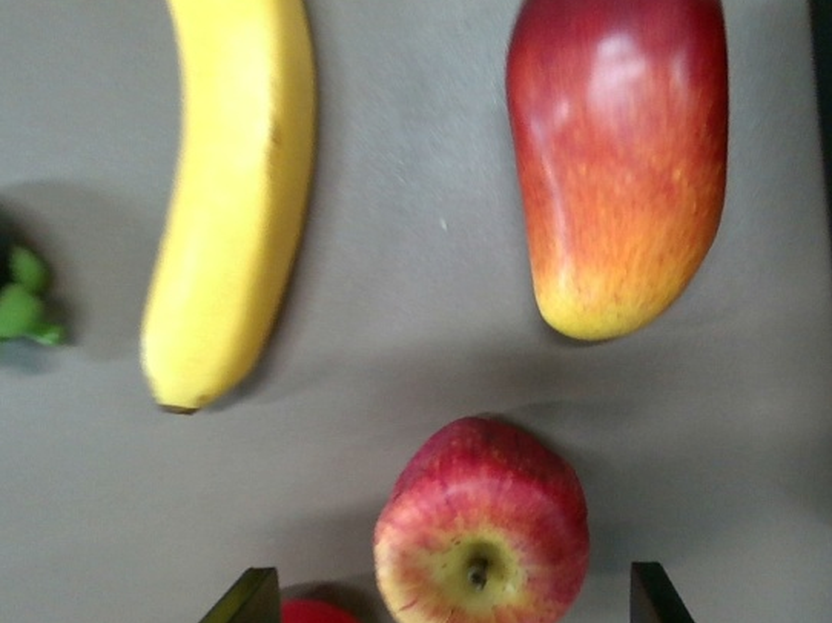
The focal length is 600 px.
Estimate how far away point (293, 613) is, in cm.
21.4
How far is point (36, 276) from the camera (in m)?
0.213
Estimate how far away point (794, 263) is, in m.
0.210
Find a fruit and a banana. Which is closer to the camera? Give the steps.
Fruit: pixel (616, 71), depth ≈ 14.7 cm
Banana: pixel (231, 240), depth ≈ 17.9 cm
Comparison: 14.7 < 17.9
Answer: fruit
